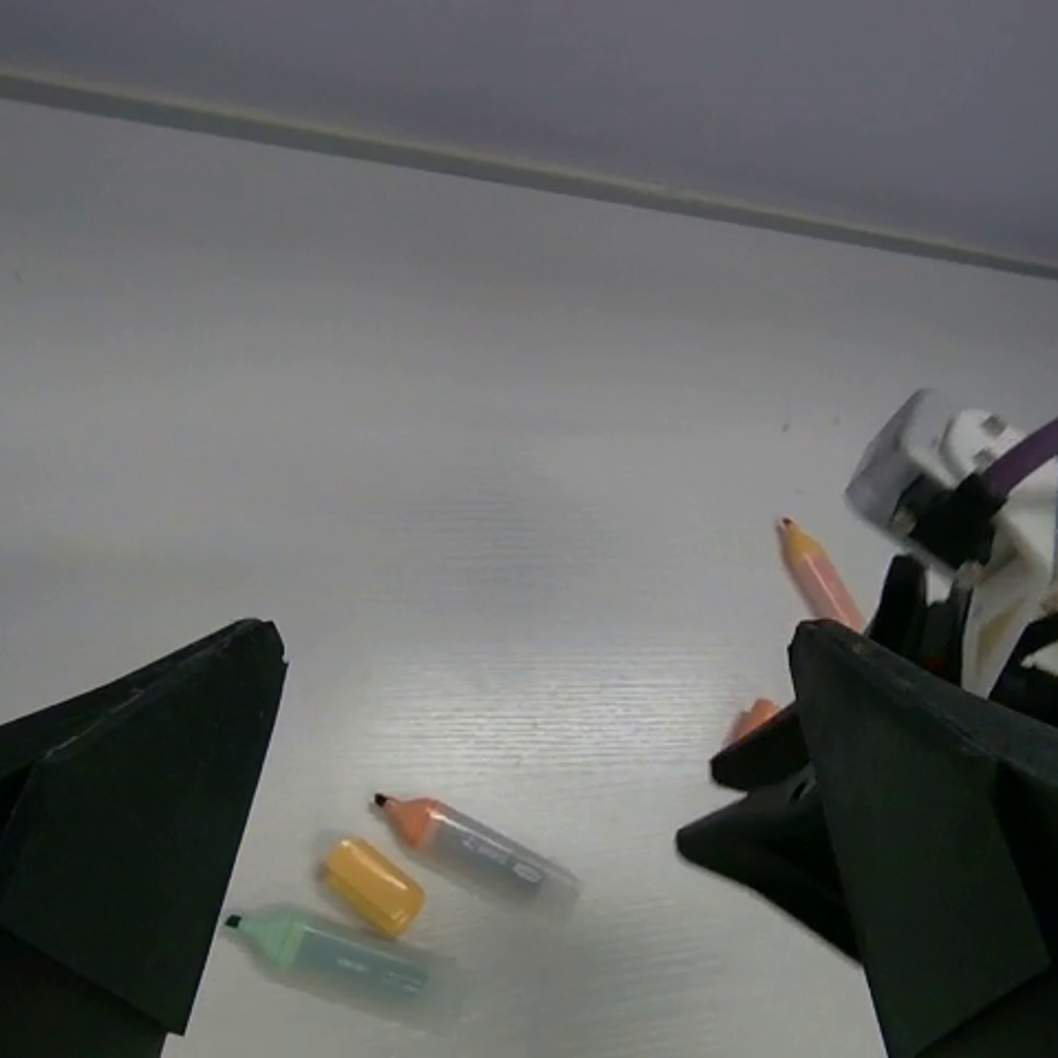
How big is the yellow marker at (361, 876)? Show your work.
Physical size: about 4.5 cm
Edges: (330, 850), (413, 920)
Size in the image = sqrt((413 - 330)^2 + (920 - 850)^2) = 109 px
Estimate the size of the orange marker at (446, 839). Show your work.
Physical size: about 10.1 cm
Edges: (375, 801), (569, 906)
Size in the image = sqrt((569 - 375)^2 + (906 - 801)^2) = 221 px
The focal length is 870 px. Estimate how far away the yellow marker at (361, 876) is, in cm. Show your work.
Depth = focal length * physical size / size in the image = 870 * 4.5 / 109 = 35.9 cm
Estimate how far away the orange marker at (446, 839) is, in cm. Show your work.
Depth = focal length * physical size / size in the image = 870 * 10.1 / 221 = 39.8 cm
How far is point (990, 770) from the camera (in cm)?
8.1
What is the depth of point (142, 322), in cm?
46.3
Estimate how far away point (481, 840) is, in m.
0.388
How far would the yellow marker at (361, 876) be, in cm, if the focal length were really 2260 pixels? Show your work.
Depth = focal length * physical size / size in the image = 2260 * 4.5 / 109 = 93.3 cm
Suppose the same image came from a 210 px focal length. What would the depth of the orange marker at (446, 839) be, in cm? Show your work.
Depth = focal length * physical size / size in the image = 210 * 10.1 / 221 = 9.6 cm
